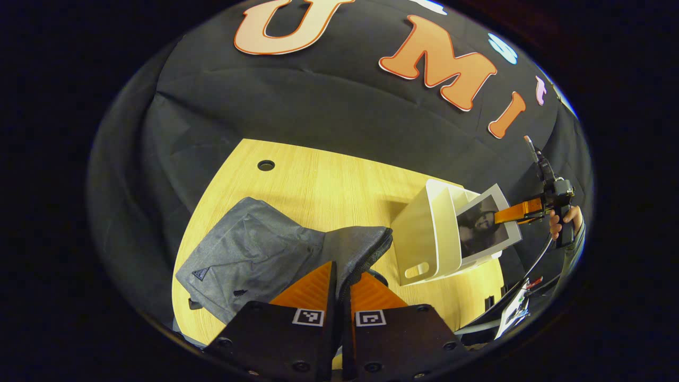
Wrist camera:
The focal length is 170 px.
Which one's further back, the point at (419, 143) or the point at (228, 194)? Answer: the point at (419, 143)
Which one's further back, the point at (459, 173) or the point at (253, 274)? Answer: the point at (459, 173)
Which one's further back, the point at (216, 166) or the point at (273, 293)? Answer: the point at (216, 166)
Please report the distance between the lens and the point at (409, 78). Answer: around 36 cm
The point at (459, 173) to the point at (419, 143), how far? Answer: around 36 cm
